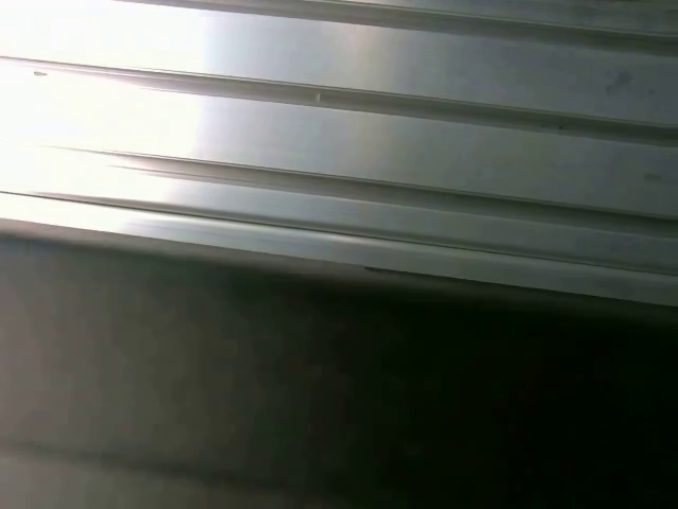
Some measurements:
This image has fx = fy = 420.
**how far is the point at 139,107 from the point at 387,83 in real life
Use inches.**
4.6 inches.

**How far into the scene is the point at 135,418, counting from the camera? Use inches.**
7.2 inches.

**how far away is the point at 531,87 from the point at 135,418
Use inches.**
9.0 inches.

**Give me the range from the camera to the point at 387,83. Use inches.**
7.6 inches.

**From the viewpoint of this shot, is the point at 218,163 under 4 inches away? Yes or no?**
No.

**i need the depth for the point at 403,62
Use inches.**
7.5 inches.

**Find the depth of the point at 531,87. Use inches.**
7.4 inches.

